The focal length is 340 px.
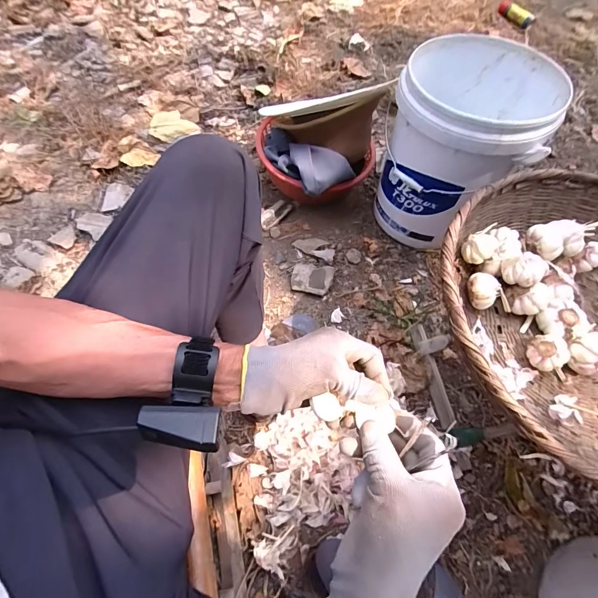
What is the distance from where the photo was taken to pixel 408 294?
88.3 centimetres

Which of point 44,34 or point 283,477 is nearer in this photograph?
point 283,477

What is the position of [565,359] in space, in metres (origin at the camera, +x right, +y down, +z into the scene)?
(0.343, 0.078, 0.455)

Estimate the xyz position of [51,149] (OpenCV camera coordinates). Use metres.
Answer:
(-0.754, -0.454, 1.029)

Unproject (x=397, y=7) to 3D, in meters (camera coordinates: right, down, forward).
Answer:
(0.442, -1.313, 1.584)

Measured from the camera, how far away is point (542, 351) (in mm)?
464

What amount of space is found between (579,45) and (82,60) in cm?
200.3

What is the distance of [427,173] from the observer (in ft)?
2.56

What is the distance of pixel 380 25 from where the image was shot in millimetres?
1489

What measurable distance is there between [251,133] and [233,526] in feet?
3.60

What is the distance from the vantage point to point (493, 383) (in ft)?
1.18

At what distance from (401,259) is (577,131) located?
3.020 ft

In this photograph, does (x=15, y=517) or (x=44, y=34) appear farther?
(x=44, y=34)

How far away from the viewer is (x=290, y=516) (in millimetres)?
638

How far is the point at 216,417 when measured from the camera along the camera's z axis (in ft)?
0.96

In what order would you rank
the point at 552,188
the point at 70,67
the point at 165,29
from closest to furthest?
the point at 552,188, the point at 70,67, the point at 165,29

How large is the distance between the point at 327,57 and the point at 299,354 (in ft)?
5.03

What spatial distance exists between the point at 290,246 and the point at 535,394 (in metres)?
0.64

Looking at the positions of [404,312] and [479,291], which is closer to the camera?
[479,291]

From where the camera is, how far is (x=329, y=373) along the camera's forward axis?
0.31 meters

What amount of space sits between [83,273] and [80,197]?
0.77 meters

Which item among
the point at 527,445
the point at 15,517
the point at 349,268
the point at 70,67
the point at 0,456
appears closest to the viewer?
the point at 15,517

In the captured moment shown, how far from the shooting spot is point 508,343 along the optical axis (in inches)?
19.59
